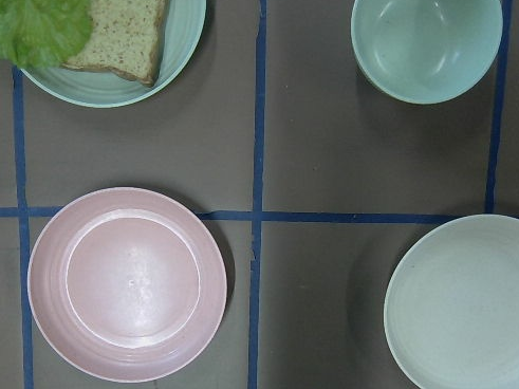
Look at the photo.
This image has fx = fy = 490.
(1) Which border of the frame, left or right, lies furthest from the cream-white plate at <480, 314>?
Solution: left
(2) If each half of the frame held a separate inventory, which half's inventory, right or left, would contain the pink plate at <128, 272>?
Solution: left
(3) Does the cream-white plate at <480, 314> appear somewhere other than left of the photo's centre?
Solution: yes
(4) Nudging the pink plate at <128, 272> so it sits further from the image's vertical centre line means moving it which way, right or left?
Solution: left
